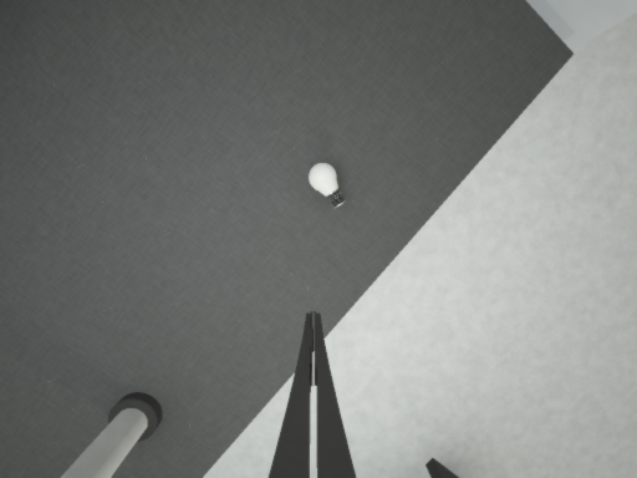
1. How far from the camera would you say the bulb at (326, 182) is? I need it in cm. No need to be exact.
~40 cm
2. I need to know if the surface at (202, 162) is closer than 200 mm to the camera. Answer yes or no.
no
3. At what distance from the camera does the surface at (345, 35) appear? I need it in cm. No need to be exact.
~42 cm
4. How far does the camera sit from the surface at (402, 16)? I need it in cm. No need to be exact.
~42 cm
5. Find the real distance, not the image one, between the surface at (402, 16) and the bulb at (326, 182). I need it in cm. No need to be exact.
~31 cm
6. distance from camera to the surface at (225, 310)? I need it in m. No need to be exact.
~0.46 m
